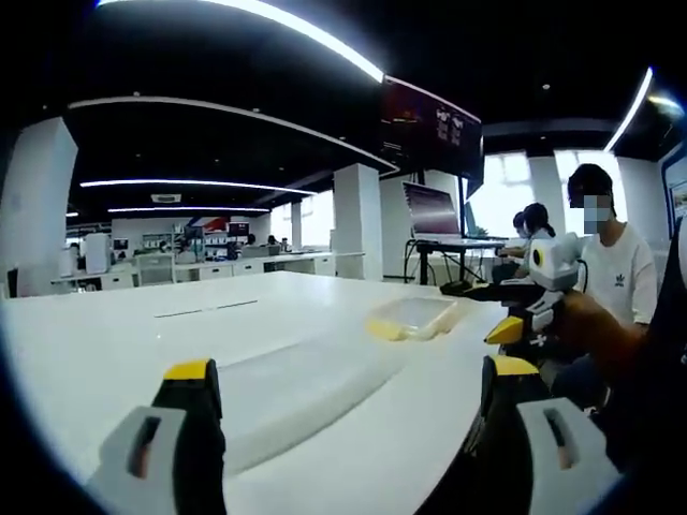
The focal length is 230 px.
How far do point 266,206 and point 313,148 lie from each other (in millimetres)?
2825

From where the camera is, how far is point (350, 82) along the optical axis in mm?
2107

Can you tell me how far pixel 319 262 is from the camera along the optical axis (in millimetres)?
3188

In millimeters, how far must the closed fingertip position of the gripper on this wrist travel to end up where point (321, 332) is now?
262

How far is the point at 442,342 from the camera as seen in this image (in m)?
0.295

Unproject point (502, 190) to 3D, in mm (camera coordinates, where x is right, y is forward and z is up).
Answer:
(3140, 3702, 1340)

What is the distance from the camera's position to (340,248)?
473.4 cm

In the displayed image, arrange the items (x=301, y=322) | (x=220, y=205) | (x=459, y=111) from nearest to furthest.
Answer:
(x=301, y=322) < (x=459, y=111) < (x=220, y=205)

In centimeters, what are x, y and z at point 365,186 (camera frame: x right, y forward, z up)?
(33.9, 448.3, 143.3)

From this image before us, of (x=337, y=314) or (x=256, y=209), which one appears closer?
(x=337, y=314)

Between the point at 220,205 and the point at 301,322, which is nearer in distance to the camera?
the point at 301,322

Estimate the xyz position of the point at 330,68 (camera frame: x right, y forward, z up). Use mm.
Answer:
(-206, 1835, 2053)

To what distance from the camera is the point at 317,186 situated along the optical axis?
5604 millimetres

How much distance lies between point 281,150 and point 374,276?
3.045m

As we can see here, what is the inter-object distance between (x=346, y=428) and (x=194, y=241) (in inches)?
234.68

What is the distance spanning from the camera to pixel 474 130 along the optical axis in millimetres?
892

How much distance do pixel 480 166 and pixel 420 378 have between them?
1.165 m

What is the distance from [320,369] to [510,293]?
0.998 feet

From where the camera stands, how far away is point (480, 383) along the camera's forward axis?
0.590 ft

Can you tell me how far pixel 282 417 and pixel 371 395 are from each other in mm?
89

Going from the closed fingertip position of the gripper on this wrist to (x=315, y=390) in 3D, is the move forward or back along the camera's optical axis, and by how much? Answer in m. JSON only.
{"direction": "forward", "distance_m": 0.079}

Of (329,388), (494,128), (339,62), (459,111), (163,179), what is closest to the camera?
(329,388)

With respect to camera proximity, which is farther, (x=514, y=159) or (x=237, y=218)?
(x=237, y=218)

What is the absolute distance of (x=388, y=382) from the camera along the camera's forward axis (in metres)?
0.212

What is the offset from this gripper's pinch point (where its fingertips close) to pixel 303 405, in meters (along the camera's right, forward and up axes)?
(-0.040, 0.052, -0.090)

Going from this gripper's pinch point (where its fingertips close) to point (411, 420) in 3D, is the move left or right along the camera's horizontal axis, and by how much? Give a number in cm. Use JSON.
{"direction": "right", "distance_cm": 5.5}

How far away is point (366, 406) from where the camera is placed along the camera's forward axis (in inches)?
6.89
